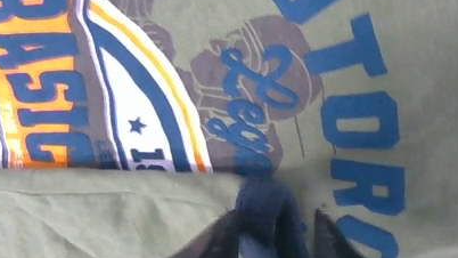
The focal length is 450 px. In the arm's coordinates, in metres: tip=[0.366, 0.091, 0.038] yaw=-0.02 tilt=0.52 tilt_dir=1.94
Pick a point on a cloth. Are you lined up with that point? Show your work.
Cloth: at (430, 61)
Spot straight below the gripper: (277, 216)
Offset right in the image ≈ 0.046 m
Offset up in the image ≈ 0.051 m
Image right, in the arm's axes = (cos(yaw), sin(yaw)) = (cos(-0.02), sin(-0.02)) = (1.000, -0.020)
Image up, in the arm's axes = (-sin(yaw), cos(yaw)) = (0.020, 1.000)
Move = offset right · image right + offset up · image up = 0.046 · (1.000, -0.020) + 0.051 · (0.020, 1.000) = (0.047, 0.050) m
Target = tip + move = (0.366, 0.091) + (0.047, 0.050) = (0.413, 0.141) m
Distance to move = √(0.047² + 0.050²) = 0.069 m
Lined up (within 0.02 m)? 0.069 ≥ 0.02, so no
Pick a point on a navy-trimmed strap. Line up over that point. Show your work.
Navy-trimmed strap: at (275, 255)
Spot straight below the gripper: (277, 216)
Offset right in the image ≈ -0.002 m
Offset up in the image ≈ -0.016 m
Image right, in the arm's axes = (cos(yaw), sin(yaw)) = (cos(-0.02), sin(-0.02)) = (1.000, -0.020)
Image up, in the arm's axes = (-sin(yaw), cos(yaw)) = (0.020, 1.000)
Move = offset right · image right + offset up · image up = -0.002 · (1.000, -0.020) + (-0.016) · (0.020, 1.000) = (-0.002, -0.016) m
Target = tip + move = (0.366, 0.091) + (-0.002, -0.016) = (0.364, 0.075) m
Distance to move = √((-0.002)² + (-0.016)²) = 0.016 m
Lined up to begin with (within 0.02 m)? 0.016 < 0.02, so yes
